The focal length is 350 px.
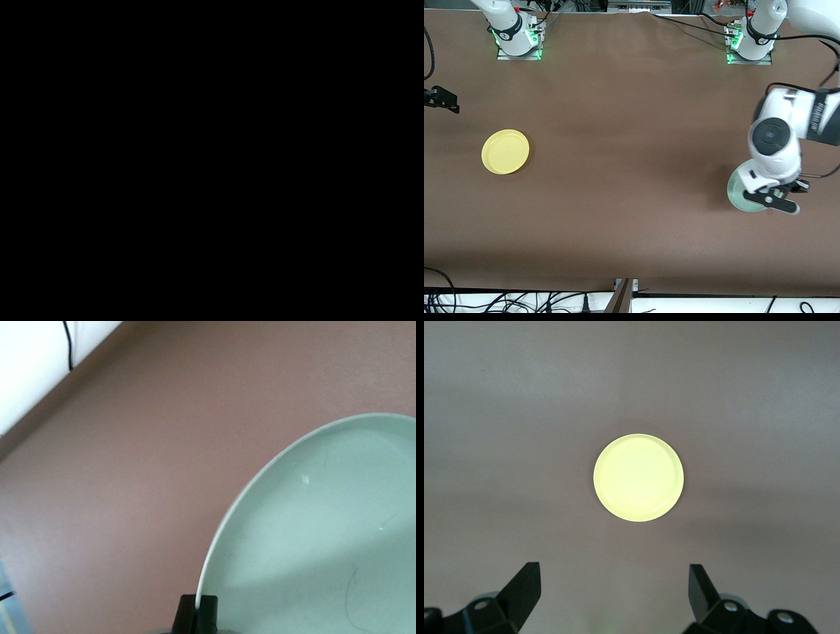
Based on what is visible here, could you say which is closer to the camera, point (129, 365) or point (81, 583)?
point (129, 365)

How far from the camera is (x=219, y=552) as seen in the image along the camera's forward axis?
15.4 cm

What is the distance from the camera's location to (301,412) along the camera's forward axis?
1.222ft

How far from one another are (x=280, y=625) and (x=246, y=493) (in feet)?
0.26

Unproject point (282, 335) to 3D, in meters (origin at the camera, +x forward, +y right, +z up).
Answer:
(0.366, 0.079, 0.150)

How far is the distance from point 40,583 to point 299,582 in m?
0.73

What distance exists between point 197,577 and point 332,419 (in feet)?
0.97

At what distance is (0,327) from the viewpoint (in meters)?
0.62

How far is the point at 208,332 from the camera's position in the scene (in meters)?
0.41

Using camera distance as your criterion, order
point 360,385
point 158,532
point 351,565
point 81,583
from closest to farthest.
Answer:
point 351,565 < point 360,385 < point 158,532 < point 81,583

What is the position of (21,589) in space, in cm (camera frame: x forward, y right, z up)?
(80.8, -43.5, -26.2)

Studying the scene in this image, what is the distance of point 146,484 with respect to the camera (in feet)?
1.70

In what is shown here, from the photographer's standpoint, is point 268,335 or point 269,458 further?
point 269,458

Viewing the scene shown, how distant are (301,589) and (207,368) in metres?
0.31

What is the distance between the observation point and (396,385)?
1.049 feet

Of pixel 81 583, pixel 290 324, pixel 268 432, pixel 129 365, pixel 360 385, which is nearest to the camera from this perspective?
pixel 360 385

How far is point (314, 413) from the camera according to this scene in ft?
1.20

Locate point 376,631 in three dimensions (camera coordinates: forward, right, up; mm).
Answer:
(203, 103, -94)

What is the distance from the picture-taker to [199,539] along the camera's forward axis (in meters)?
0.49

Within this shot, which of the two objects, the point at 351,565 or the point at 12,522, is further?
the point at 12,522

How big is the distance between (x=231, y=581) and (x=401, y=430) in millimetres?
110

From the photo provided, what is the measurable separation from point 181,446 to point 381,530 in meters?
0.32

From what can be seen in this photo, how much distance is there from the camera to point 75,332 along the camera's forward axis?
0.53 meters
